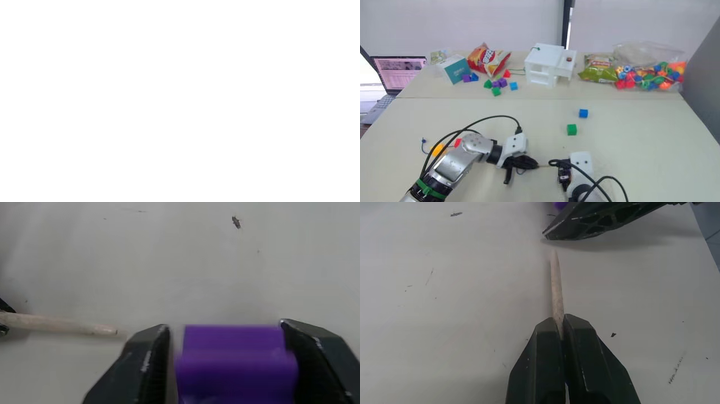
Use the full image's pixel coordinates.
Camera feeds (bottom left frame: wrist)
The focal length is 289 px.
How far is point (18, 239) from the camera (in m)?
0.133
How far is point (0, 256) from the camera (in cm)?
12.9
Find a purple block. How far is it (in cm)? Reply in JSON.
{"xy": [235, 383], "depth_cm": 7.6}
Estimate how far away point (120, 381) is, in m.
0.065
